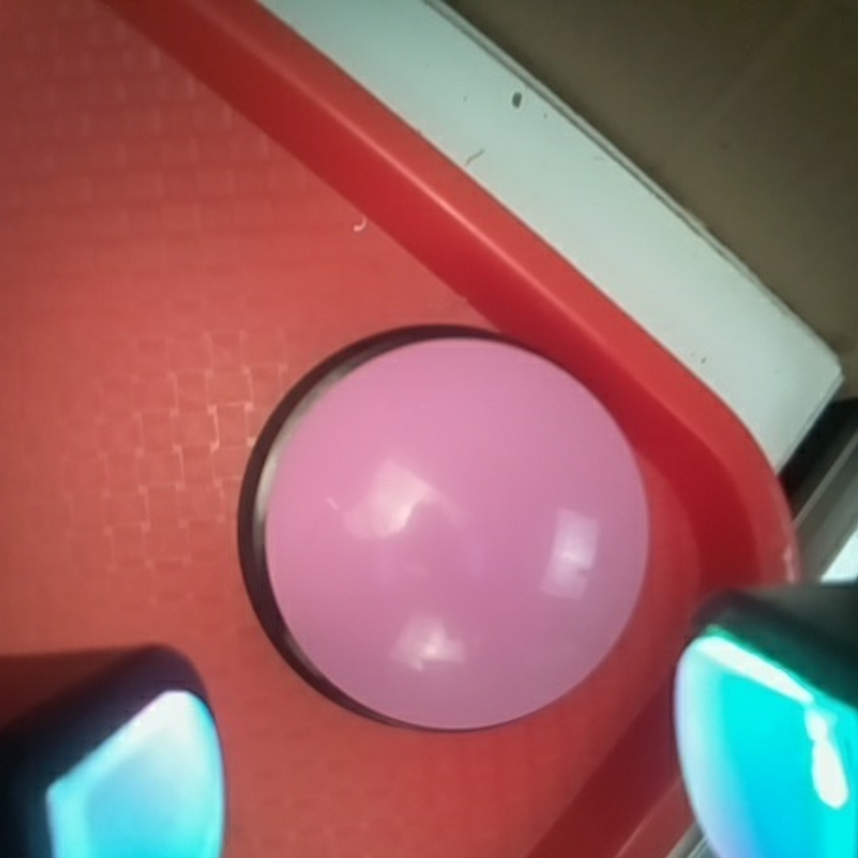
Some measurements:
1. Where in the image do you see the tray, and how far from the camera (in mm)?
(93, 265), 138 mm
